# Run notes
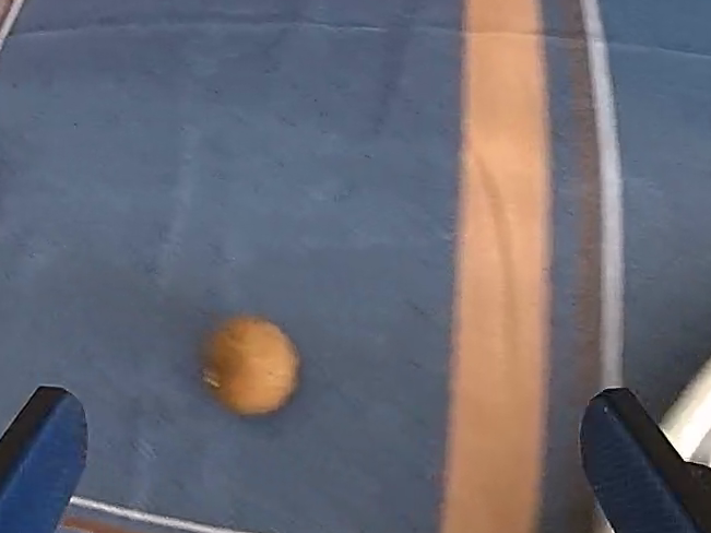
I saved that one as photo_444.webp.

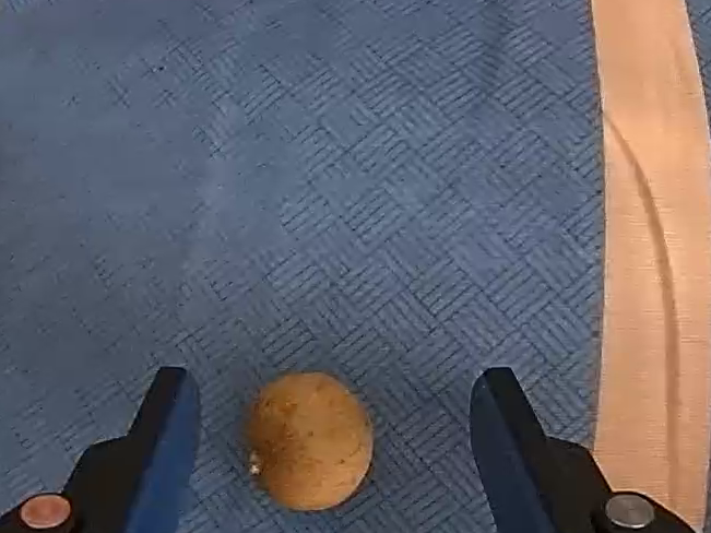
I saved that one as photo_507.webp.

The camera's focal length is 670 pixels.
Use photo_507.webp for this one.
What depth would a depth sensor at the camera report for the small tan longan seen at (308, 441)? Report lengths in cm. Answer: Looking through the camera, the small tan longan seen at (308, 441) is about 12 cm away.
